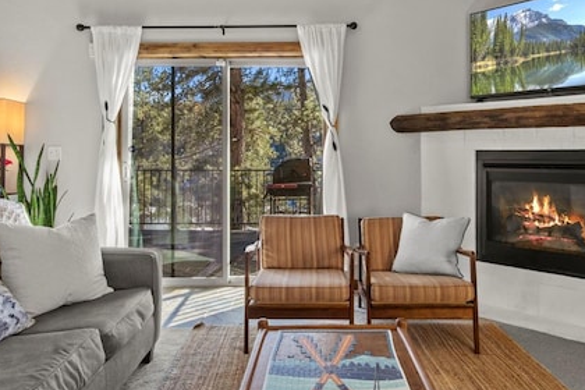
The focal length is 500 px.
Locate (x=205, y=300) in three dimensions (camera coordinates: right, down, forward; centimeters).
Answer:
(-71, 86, 417)

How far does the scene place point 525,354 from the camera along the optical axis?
300 cm

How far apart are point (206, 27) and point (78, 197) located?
184 centimetres

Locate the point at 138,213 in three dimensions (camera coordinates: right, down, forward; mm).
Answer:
(-1379, 160, 4512)

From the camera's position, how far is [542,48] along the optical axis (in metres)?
3.57

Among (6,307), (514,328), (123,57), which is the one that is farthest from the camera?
(123,57)

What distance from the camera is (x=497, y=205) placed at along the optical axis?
3.81m

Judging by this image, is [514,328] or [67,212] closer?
[514,328]

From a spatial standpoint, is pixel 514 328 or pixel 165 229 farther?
pixel 165 229

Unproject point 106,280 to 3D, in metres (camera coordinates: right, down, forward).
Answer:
(-1.02, 0.46, 2.80)

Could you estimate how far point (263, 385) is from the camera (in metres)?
1.79

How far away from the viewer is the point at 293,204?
4.48 metres

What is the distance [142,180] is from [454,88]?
2.87m

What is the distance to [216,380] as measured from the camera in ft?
8.97

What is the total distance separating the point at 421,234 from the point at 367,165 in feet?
3.58

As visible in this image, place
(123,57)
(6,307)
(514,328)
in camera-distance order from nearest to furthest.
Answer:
(6,307) < (514,328) < (123,57)

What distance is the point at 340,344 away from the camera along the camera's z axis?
2136 millimetres

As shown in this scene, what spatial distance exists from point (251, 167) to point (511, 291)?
2337 millimetres

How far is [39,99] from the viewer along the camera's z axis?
4294 mm

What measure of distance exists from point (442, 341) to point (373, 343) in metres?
1.26

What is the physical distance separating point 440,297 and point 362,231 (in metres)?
0.81

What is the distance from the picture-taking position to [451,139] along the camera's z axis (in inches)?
158

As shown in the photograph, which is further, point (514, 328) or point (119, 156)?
point (119, 156)
